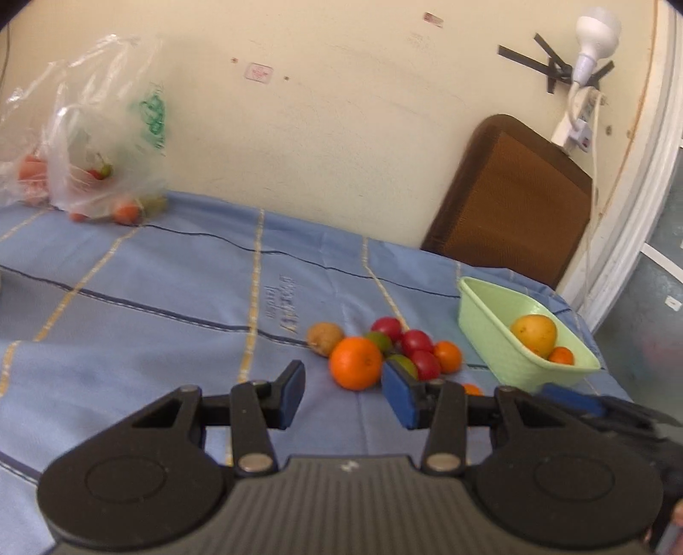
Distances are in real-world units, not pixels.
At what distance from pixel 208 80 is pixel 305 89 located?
133 millimetres

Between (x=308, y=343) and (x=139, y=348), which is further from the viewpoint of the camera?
(x=308, y=343)

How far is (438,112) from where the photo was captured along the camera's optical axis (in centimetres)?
40.1

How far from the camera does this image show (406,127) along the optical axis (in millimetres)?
409

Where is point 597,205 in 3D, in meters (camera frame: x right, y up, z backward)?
(0.566, 0.200, -0.540)

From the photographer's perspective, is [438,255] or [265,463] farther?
[438,255]

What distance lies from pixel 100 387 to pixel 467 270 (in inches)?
19.48

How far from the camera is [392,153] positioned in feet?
1.405

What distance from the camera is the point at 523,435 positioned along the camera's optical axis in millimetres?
62

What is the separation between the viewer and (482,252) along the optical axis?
526 millimetres

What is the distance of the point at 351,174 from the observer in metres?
0.437

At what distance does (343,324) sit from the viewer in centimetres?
28.8

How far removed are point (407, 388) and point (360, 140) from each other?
390mm

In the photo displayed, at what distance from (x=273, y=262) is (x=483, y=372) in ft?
0.834

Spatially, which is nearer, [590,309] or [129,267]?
[129,267]

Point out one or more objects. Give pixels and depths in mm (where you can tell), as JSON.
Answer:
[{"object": "brown kiwi", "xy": [325, 337], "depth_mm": 231}, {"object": "clear plastic bag", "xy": [86, 141]}, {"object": "light green basket", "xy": [491, 325], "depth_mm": 302}]

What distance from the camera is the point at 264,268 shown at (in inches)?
12.92

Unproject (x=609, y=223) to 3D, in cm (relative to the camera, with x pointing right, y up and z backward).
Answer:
(59.7, 15.9, -53.6)
